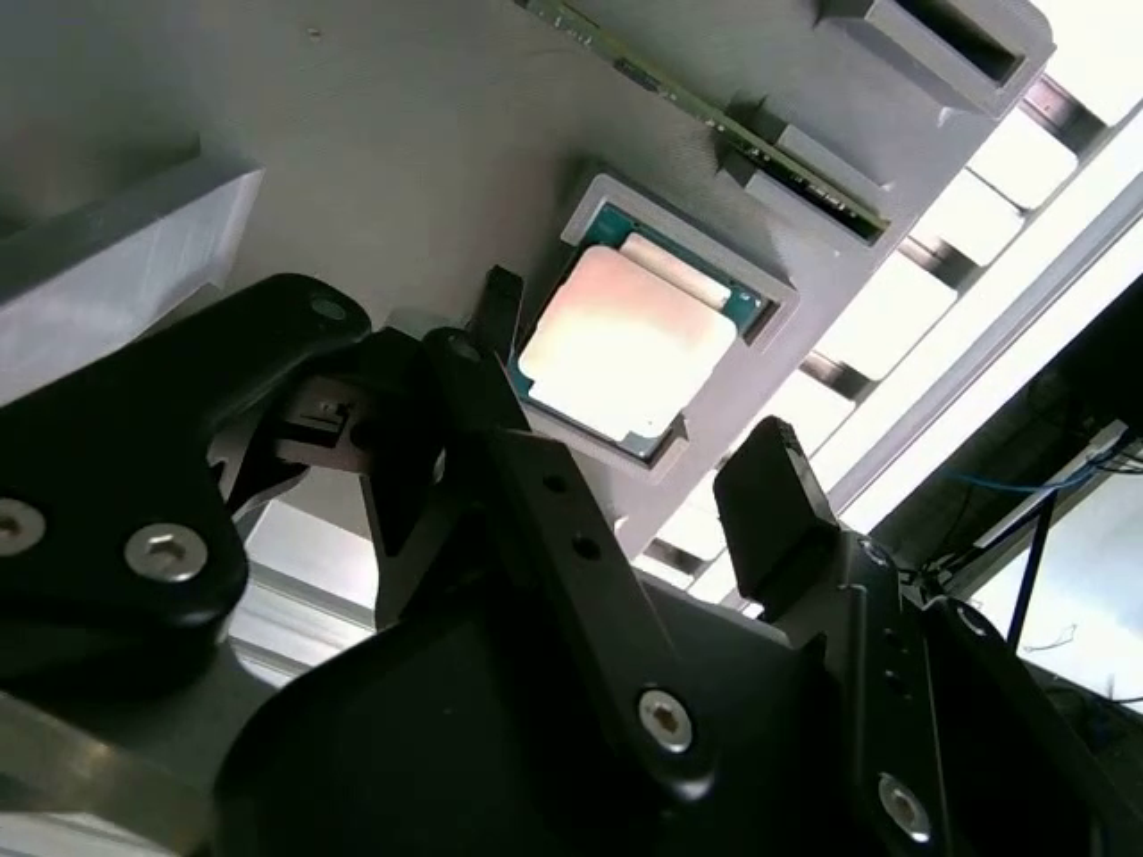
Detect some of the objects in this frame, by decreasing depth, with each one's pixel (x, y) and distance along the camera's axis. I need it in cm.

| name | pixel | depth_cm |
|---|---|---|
| green RAM module | [783, 168] | 14.2 |
| gray metal block | [979, 56] | 13.4 |
| gray metal block | [79, 286] | 11.3 |

